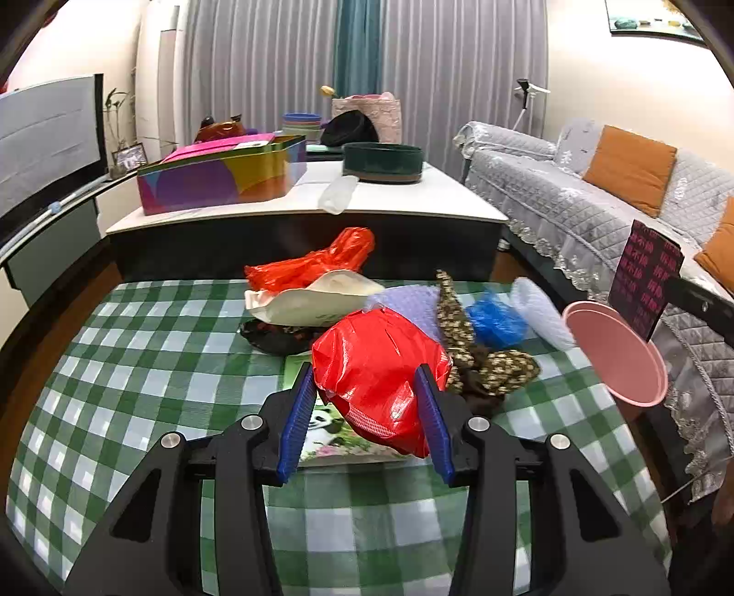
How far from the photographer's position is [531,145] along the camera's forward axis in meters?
1.416

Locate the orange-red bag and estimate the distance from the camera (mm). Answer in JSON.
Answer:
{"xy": [317, 261], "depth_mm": 260}

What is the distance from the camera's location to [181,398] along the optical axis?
0.678ft

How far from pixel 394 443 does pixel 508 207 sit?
129.4 cm

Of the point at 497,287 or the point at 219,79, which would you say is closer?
the point at 497,287

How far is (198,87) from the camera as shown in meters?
1.404

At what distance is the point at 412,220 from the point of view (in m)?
0.322

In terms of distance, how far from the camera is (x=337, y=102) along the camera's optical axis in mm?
699

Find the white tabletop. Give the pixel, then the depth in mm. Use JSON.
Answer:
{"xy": [413, 201], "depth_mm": 346}

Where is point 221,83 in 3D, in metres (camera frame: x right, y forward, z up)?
(-1.091, 1.431, 1.613)

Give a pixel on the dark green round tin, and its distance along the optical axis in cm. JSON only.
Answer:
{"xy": [383, 163], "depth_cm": 40.7}

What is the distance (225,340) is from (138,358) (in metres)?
0.113

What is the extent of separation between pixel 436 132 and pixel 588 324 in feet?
6.369

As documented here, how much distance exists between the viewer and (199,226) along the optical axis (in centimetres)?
30.5

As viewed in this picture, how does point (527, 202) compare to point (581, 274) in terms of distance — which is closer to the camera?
point (581, 274)

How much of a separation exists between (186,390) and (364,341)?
0.666ft

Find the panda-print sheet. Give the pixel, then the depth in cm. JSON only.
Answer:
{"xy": [330, 426], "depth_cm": 19.2}

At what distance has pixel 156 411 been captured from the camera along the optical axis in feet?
0.621

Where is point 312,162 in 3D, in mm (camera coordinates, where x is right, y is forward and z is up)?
(-132, 618, 331)

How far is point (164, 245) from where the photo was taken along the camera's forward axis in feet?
1.030

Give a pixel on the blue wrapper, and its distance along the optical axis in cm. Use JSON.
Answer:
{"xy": [496, 318], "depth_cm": 26.7}

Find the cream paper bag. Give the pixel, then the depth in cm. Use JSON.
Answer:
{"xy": [312, 302], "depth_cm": 21.8}

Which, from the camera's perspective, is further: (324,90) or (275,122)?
(275,122)
